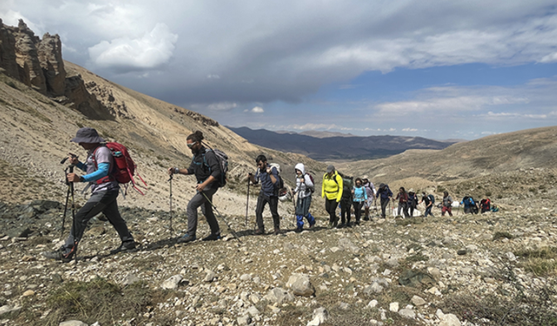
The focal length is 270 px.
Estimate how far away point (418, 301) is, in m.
4.12
